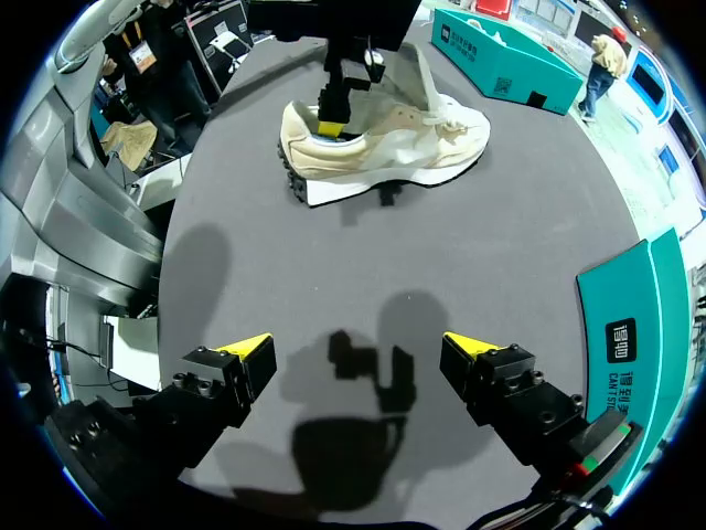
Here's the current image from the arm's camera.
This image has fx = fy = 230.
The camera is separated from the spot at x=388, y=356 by 22.0 centimetres.
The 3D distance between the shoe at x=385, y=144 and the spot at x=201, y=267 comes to 27.7 centimetres.
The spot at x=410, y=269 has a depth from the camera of 25.0 centimetres.
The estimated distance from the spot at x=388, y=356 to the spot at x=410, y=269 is 9.5 centimetres.
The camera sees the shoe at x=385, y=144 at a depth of 21.8 centimetres.
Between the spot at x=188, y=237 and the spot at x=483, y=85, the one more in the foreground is the spot at x=188, y=237.
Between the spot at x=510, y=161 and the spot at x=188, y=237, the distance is 51.6 centimetres.
